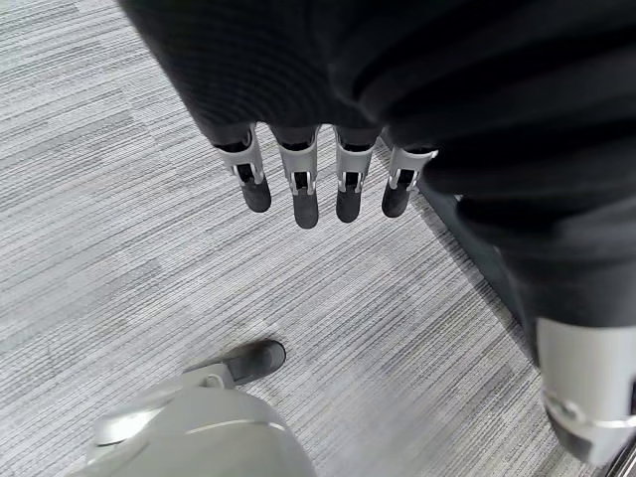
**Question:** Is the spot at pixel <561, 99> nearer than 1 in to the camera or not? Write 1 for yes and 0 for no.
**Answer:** 0

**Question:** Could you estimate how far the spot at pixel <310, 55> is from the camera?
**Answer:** I'd estimate 63 mm.

